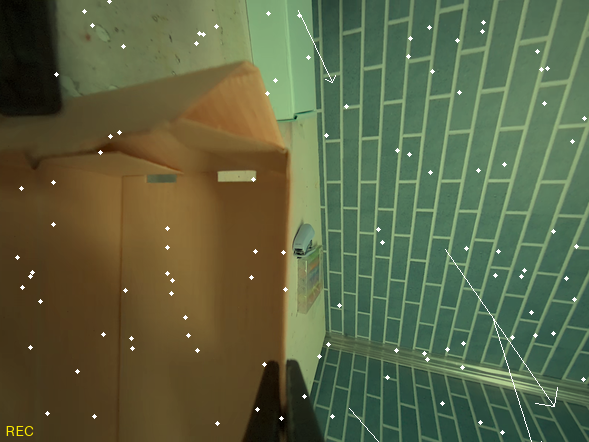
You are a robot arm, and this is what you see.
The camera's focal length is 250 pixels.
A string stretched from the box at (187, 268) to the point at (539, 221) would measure 70 cm.
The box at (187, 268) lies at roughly 13 cm from the camera.
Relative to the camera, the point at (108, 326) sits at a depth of 13 cm.
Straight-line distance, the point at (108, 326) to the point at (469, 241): 69 cm.
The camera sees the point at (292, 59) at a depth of 27 cm.
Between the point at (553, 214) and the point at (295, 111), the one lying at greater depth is the point at (553, 214).
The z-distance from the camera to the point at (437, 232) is 61 cm.
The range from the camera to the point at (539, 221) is 55 cm.
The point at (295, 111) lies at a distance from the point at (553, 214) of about 58 cm.
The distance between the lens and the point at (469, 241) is 60 cm.
